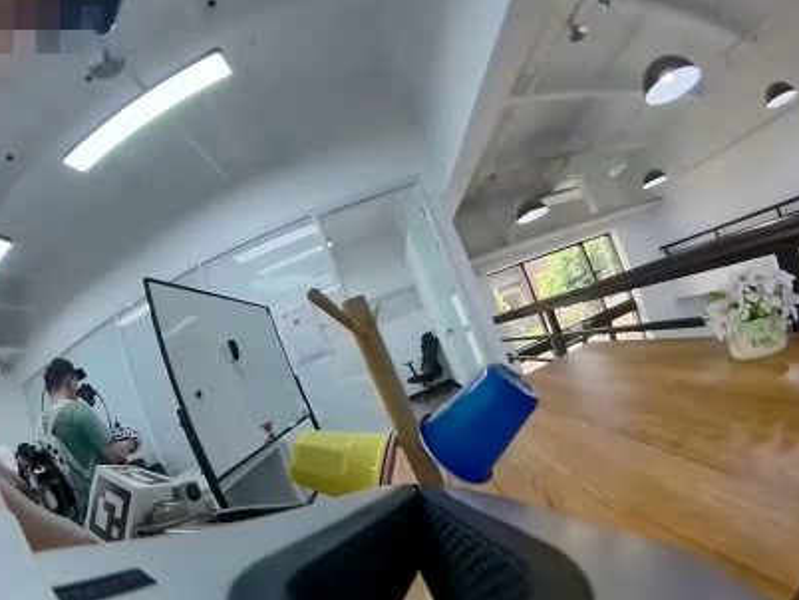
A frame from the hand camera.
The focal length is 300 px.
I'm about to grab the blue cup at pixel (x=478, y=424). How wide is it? That'd be about 52 millimetres.
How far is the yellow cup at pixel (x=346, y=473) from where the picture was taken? Close to 230 millimetres.
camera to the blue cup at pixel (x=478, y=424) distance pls Estimated at 205 millimetres.
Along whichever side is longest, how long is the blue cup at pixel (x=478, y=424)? I'd put the blue cup at pixel (x=478, y=424) at 84 millimetres.
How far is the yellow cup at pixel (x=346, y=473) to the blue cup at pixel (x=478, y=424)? Roughly 116 millimetres in a straight line.
